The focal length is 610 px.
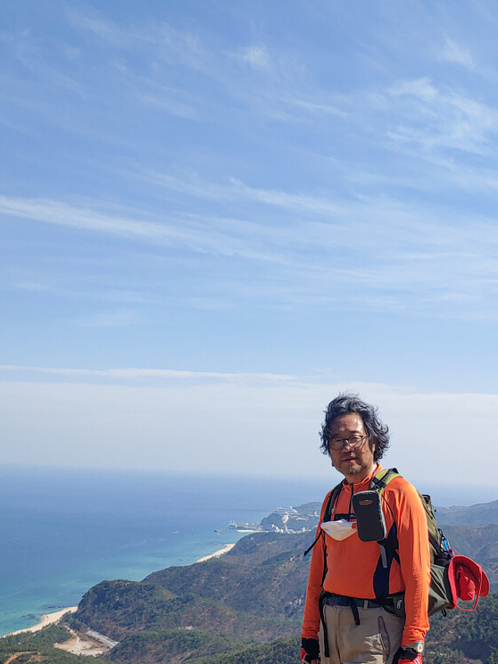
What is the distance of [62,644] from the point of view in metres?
77.7

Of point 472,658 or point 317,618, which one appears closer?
point 317,618

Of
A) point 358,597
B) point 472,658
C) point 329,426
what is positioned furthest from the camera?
point 472,658

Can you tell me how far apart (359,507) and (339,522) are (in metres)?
0.19

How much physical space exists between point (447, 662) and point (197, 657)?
34.0 metres

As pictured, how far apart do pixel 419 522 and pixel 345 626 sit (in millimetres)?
633

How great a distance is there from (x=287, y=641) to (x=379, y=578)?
61792 millimetres

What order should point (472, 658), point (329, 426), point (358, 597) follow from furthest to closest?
point (472, 658)
point (329, 426)
point (358, 597)

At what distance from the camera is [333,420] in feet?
11.1

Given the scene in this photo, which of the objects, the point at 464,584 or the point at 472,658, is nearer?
the point at 464,584

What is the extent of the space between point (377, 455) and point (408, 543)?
76cm

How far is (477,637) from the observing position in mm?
53680

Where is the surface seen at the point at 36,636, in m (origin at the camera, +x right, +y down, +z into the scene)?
(-26.43, 38.72, 75.55)

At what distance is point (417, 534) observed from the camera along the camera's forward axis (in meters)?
2.76

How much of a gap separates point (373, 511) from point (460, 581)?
76 cm

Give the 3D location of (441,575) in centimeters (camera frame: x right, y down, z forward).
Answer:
(99, 127, 294)

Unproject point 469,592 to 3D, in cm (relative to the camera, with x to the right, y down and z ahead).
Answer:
(118, 141, 301)

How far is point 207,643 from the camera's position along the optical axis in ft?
246

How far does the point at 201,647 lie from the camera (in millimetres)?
74136

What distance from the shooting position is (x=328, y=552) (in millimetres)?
3036

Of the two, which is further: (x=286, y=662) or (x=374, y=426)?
(x=286, y=662)

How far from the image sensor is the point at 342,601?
2885 millimetres

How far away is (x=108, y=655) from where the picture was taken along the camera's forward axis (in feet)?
248
